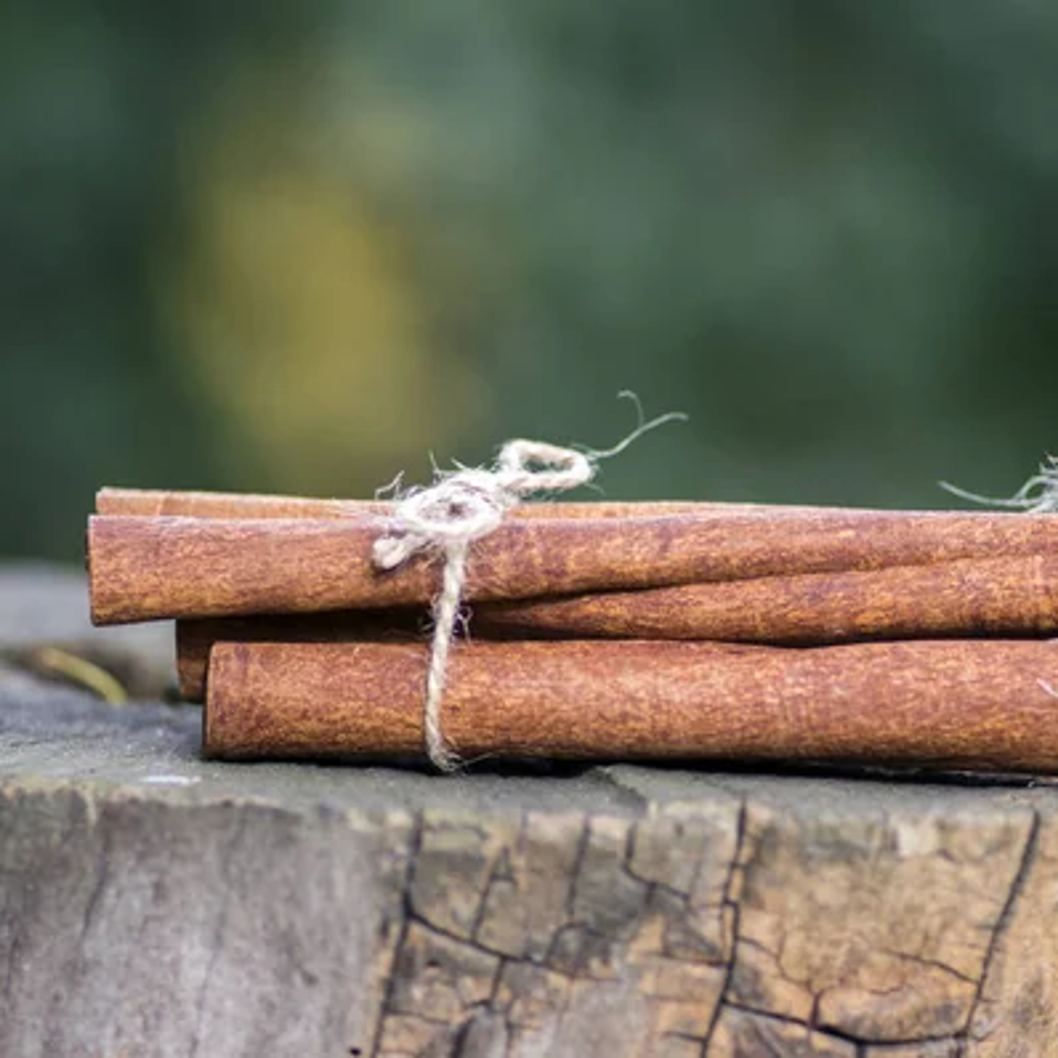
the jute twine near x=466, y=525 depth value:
16.8 cm
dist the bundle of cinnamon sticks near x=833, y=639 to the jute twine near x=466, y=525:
2.3 cm
